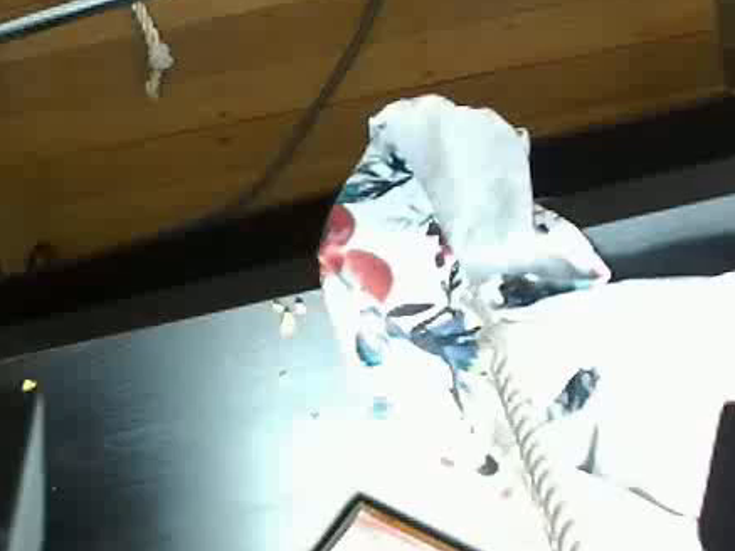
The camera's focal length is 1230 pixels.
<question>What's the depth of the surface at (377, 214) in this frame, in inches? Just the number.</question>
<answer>30.4</answer>
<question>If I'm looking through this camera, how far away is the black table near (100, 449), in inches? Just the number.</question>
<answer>34.0</answer>
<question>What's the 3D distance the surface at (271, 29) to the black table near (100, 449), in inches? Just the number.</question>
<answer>18.8</answer>
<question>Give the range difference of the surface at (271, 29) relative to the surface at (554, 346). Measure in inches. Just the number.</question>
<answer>15.6</answer>
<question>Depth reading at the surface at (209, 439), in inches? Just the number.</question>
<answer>33.9</answer>
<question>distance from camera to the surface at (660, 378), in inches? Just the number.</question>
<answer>31.0</answer>
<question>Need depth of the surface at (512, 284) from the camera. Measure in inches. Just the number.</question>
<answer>30.0</answer>
